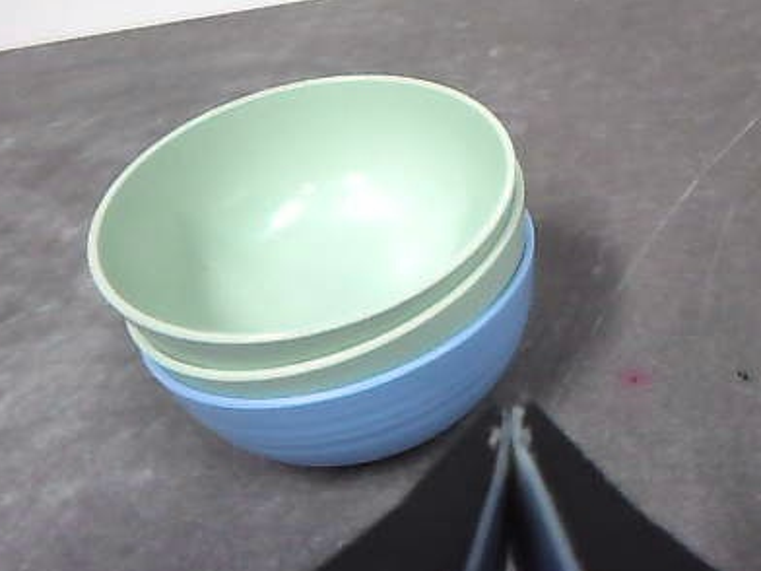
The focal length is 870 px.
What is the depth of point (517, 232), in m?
0.28
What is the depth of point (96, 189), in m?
0.52
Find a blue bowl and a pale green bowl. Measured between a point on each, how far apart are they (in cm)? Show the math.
Blue bowl: pixel (383, 414), depth ≈ 25.8 cm
Pale green bowl: pixel (292, 224), depth ≈ 34.9 cm
Difference in the image plane ≈ 7.7 cm
Depth difference = 34.9 - 25.8 = 9.1 cm
Distance = √(difference in the image plane² + depth difference²) = √(7.7² + 9.1²) = 11.9 cm
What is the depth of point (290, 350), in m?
0.24
